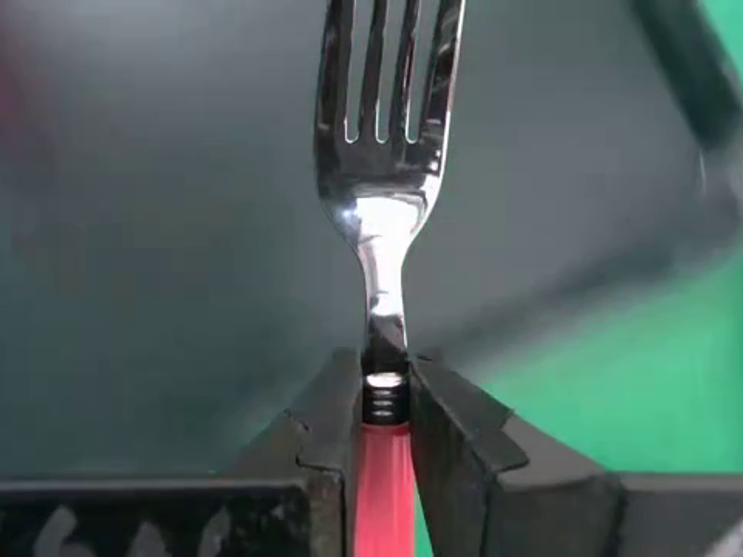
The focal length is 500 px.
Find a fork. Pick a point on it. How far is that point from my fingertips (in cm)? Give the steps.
Where the fingertips would meet: pixel (383, 372), depth: about 11.0 cm
Fork: pixel (380, 172), depth: about 10.9 cm
Ahead = object depth - fingertip depth = 10.9 - 11.0 = -0.1 cm
Right of the fingertips: about -0.1 cm
Down from the fingertips: about -4.4 cm
Distance = sqrt(ahead^2 + right^2 + down^2) = sqrt((-0.1)^2 + (-0.1)^2 + (-4.4)^2) = 4.4 cm
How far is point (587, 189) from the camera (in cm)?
29.9
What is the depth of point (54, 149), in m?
0.23
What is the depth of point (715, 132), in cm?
30.4
